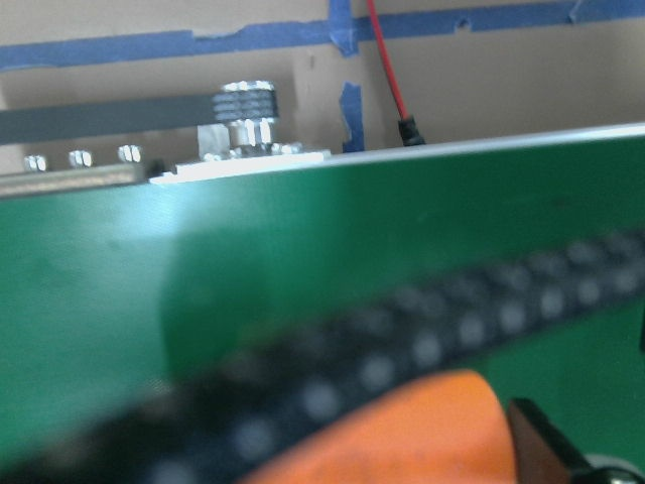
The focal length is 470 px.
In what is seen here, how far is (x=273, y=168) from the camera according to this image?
0.144 m

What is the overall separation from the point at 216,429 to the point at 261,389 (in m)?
0.015

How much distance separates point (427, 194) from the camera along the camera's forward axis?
0.493 feet

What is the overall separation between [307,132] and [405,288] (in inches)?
3.71

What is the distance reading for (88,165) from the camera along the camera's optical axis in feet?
0.466

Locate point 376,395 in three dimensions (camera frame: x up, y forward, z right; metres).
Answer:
(-0.042, 0.128, 0.014)

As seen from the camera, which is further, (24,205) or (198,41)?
(198,41)

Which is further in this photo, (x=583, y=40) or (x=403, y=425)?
(x=583, y=40)

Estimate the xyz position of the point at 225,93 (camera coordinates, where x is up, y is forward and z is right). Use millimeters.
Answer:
(53, 163, -35)

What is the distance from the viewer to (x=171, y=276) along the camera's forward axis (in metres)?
0.148

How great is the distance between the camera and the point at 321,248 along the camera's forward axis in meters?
0.151

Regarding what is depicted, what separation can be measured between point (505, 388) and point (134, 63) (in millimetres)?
196

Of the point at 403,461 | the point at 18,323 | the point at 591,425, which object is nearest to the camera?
the point at 403,461

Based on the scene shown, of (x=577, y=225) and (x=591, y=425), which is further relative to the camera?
(x=591, y=425)

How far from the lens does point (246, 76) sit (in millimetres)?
202

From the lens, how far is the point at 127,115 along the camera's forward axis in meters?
0.153

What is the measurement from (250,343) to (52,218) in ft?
0.235

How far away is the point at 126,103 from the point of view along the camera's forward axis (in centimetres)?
15.2

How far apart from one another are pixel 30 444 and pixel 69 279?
6.2cm

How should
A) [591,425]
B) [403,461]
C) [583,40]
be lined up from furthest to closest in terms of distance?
1. [583,40]
2. [591,425]
3. [403,461]

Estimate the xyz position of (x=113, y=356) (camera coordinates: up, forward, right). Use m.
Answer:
(-0.037, 0.153, -0.069)

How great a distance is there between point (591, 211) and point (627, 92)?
103 millimetres

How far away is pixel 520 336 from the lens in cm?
15.2
